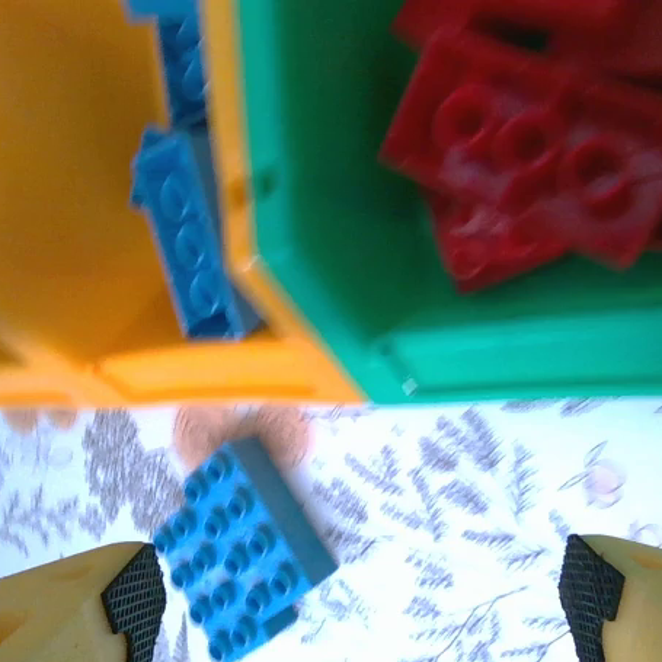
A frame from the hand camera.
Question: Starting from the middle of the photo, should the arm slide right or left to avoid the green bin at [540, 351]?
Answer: left

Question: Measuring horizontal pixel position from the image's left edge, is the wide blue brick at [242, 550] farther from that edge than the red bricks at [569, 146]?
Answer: no

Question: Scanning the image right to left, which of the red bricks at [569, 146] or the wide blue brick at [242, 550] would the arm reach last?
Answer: the wide blue brick

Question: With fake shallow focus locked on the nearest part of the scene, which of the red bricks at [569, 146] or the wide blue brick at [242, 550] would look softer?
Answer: the wide blue brick

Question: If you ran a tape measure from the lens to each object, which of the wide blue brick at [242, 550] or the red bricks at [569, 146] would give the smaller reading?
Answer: the red bricks

